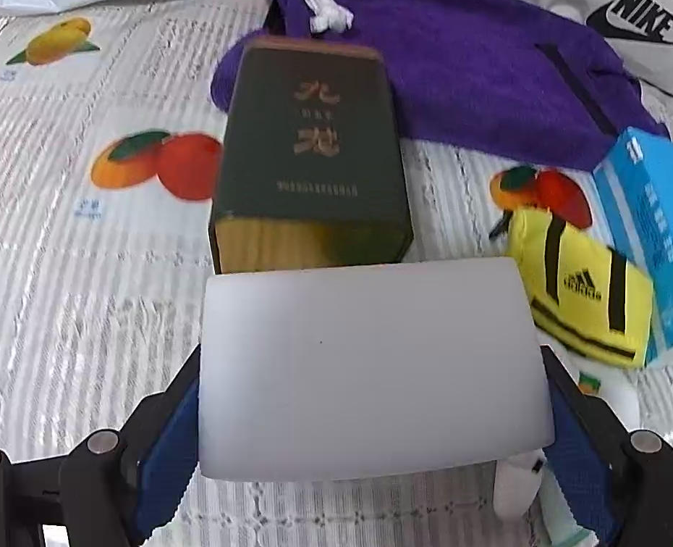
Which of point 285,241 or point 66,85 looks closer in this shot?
point 285,241

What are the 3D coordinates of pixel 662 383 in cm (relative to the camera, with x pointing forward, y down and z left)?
(21.6, 7.4, -20.0)

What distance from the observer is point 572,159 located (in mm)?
284

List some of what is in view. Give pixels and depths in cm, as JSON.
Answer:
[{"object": "white box", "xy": [374, 368], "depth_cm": 9.9}]

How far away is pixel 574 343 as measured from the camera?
200 millimetres

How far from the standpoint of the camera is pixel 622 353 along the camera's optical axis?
0.20m

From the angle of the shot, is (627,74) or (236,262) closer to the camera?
(236,262)

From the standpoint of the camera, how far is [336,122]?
187mm

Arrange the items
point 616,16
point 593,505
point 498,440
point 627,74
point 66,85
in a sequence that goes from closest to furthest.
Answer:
1. point 593,505
2. point 498,440
3. point 66,85
4. point 627,74
5. point 616,16

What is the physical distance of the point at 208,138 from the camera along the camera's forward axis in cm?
25.2

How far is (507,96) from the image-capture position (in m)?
0.32

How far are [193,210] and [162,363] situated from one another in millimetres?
84

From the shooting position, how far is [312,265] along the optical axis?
191 mm

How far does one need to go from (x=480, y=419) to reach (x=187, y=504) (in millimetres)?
130

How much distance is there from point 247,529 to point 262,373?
0.338ft

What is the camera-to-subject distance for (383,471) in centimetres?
9.1

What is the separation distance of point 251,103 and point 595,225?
0.24 meters

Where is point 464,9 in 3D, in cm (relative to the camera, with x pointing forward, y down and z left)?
(37.2, -26.1, -12.4)
